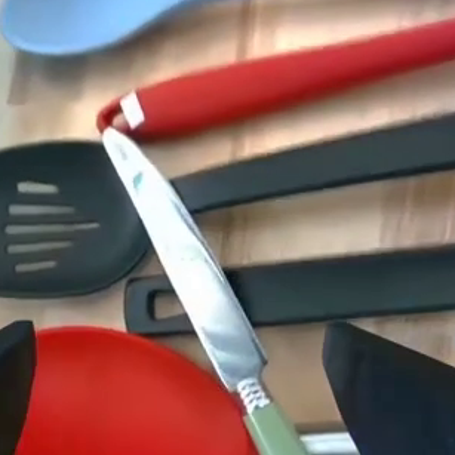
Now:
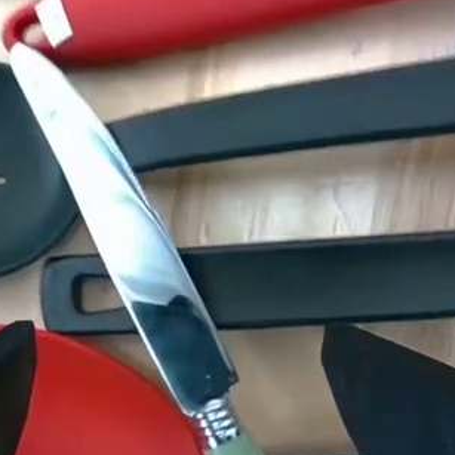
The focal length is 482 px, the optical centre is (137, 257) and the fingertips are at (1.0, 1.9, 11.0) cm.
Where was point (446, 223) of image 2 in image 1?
[437, 238]
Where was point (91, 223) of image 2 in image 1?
[159, 252]
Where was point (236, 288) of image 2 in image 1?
[270, 295]
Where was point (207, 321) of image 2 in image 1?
[245, 322]
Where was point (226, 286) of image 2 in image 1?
[262, 294]
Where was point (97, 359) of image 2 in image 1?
[164, 354]
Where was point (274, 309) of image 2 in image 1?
[298, 305]
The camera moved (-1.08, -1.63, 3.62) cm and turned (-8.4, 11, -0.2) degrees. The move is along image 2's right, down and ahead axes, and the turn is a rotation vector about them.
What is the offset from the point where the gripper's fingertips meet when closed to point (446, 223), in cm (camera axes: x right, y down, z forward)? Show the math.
Same point in image 1: (437, 238)
Lens distortion: small
With the camera's turn undone = (437, 238) rotated by (8.4, -11, 0.2) degrees = (325, 172)
Parallax in x = 325 - 446 = -121 px
Pixels from centre = 325 - 137 = 188 px
Depth = (focal length × move right - pixels from centre × move ahead) / parallax = (482 × (-1.08) - 188 × 3.62) / (-121) = (-520.56 - 680.56) / (-121) = -1201.12 / (-121) = 9.9 cm
Right of the camera = (x - centre x) × depth / focal length = (446 - 137) × 9.9 / 482 = 6.3 cm
Down from the camera = (y - centre y) × depth / focal length = (223 - 257) × 9.9 / 482 = -0.7 cm
From the fingertips = (right, down, depth) - fingertips = (6.3, -0.7, 9.9) - (1.0, 1.9, 11.0) = (5.3, -2.6, -1.1) cm
Would closing now pinch that exact spot? no
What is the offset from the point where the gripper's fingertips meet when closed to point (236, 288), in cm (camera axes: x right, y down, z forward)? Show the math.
Same point in image 1: (270, 295)
Lens distortion: small
With the camera's turn undone = (270, 295) rotated by (8.4, -11, 0.2) degrees = (174, 224)
Parallax in y = 224 - 288 = -64 px
Pixels from centre = 224 - 257 = -33 px
Depth = (focal length × move down - pixels from centre × move ahead) / parallax = (482 × (-1.63) - (-33) × 3.62) / (-64) = (-785.66 - (-119.46)) / (-64) = -666.2 / (-64) = 10.4 cm
Right of the camera = (x - centre x) × depth / focal length = (236 - 137) × 10.4 / 482 = 2.1 cm
Down from the camera = (y - centre y) × depth / focal length = (288 - 257) × 10.4 / 482 = 0.7 cm
From the fingertips = (right, down, depth) - fingertips = (2.1, 0.7, 10.4) - (1.0, 1.9, 11.0) = (1.1, -1.2, -0.6) cm
Would closing now pinch that exact spot? maybe
